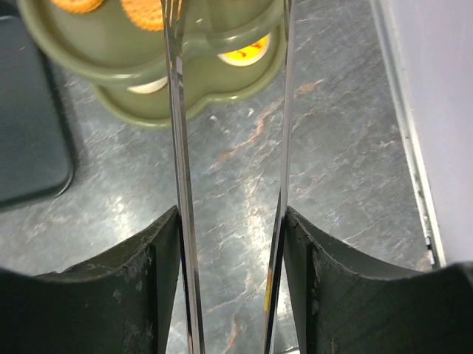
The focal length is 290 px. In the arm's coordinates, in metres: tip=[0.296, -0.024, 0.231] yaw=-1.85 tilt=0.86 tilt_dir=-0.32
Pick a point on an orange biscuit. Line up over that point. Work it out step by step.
Orange biscuit: at (145, 12)
Going straight down, the gripper lands at: (224, 188)
Gap right in the picture ≈ -0.059 m
Gap up in the picture ≈ 0.138 m
Picture right, in the arm's axes = (cos(yaw), sin(yaw)) = (cos(-1.85), sin(-1.85)) = (-0.276, -0.961)
Picture up, in the arm's axes = (-sin(yaw), cos(yaw)) = (0.961, -0.276)
Move = gap right × picture right + gap up × picture up = -0.059 × (-0.276, -0.961) + 0.138 × (0.961, -0.276) = (0.149, 0.019) m
Target = tip + move = (0.296, -0.024) + (0.149, 0.019) = (0.445, -0.005) m
Length of the move = √(0.149² + 0.019²) = 0.150 m
Already lined up (within 0.02 m)? 0.150 ≥ 0.02, so no
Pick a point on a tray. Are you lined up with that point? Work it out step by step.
Tray: at (99, 44)
Going straight down, the gripper lands at: (224, 188)
Gap right in the picture ≈ -0.097 m
Gap up in the picture ≈ 0.119 m
Picture right, in the arm's axes = (cos(yaw), sin(yaw)) = (cos(-1.85), sin(-1.85)) = (-0.276, -0.961)
Picture up, in the arm's axes = (-sin(yaw), cos(yaw)) = (0.961, -0.276)
Move = gap right × picture right + gap up × picture up = -0.097 × (-0.276, -0.961) + 0.119 × (0.961, -0.276) = (0.141, 0.060) m
Target = tip + move = (0.296, -0.024) + (0.141, 0.060) = (0.437, 0.036) m
Length of the move = √(0.141² + 0.060²) = 0.153 m
Lined up (within 0.02 m)? 0.153 ≥ 0.02, so no
